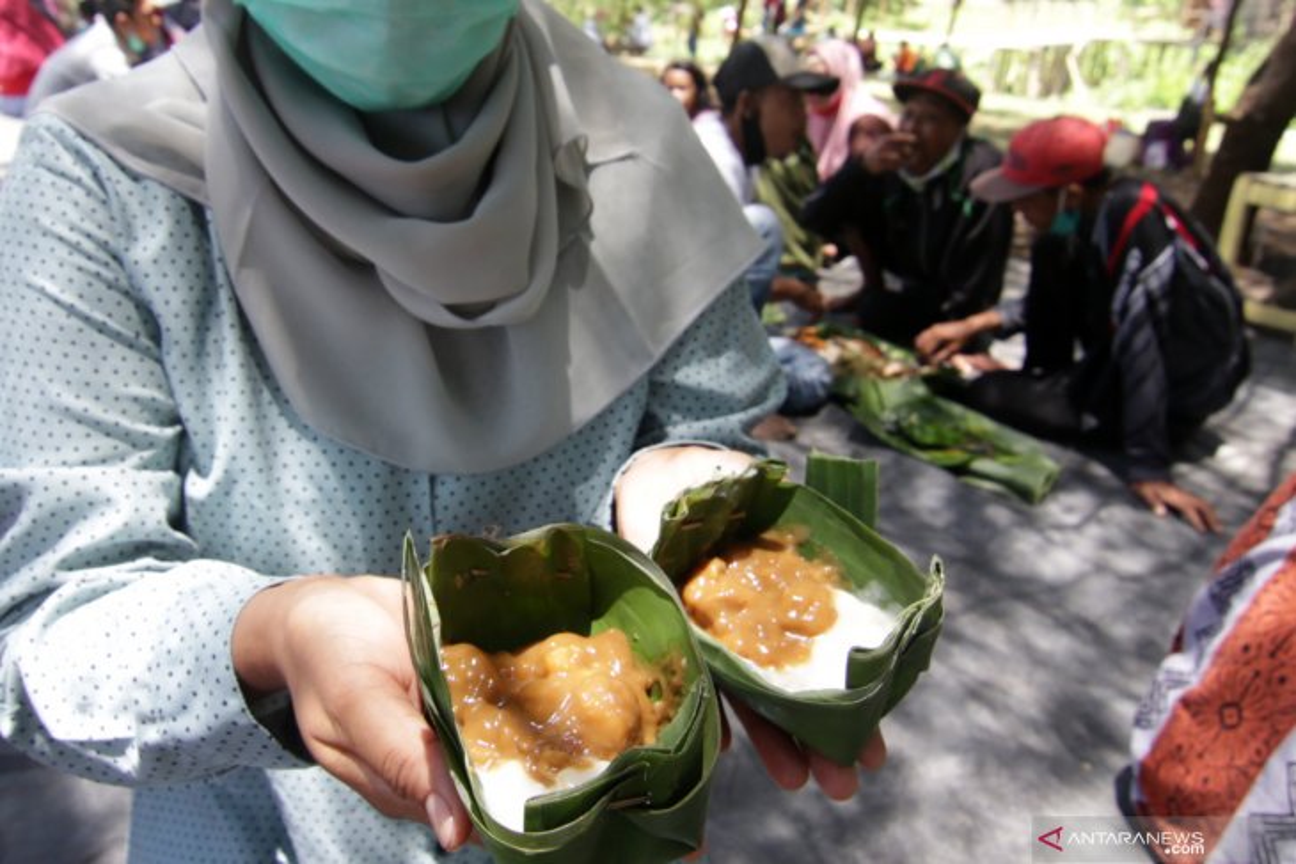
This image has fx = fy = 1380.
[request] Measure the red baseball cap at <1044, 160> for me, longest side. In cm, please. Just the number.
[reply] 27
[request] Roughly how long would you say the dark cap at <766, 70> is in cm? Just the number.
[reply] 25
